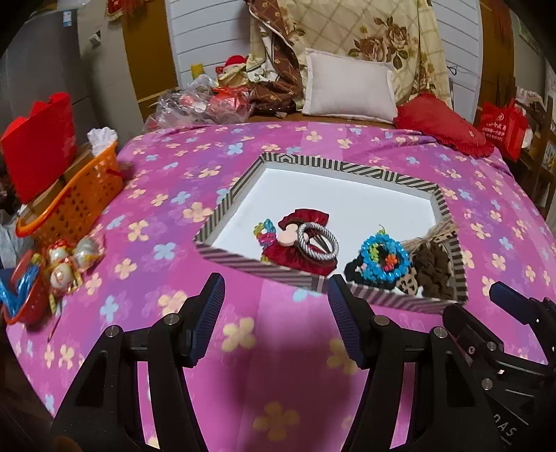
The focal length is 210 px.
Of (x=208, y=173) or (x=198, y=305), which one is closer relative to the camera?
(x=198, y=305)

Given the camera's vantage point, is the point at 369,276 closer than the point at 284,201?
Yes

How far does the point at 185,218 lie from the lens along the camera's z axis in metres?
0.326

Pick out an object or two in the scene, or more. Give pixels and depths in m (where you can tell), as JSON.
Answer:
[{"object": "brown scrunchie", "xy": [431, 261], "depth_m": 0.201}, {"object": "red fabric bow", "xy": [306, 217], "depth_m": 0.282}, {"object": "red bag", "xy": [38, 146]}, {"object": "striped-edged tray", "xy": [243, 259], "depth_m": 0.225}, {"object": "orange basket", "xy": [76, 198]}, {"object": "red cushion", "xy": [441, 125], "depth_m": 0.517}]

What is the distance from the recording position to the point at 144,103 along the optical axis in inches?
39.02

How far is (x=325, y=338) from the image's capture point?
0.188m

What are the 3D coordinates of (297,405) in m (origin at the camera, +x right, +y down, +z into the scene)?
(0.020, 0.160, 0.142)

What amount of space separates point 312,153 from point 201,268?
0.333m

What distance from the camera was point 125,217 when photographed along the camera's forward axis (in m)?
0.347

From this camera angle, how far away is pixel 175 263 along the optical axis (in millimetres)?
268

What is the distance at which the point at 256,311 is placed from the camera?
0.709 feet

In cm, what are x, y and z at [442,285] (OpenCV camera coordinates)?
(19.3, 6.6, 18.5)

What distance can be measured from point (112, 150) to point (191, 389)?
48.4 centimetres

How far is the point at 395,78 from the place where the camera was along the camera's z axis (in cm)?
71.2

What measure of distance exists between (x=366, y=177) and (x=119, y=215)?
18.97 inches

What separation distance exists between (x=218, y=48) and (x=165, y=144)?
2.262 ft

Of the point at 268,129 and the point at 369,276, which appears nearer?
the point at 369,276

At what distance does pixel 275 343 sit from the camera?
0.621ft
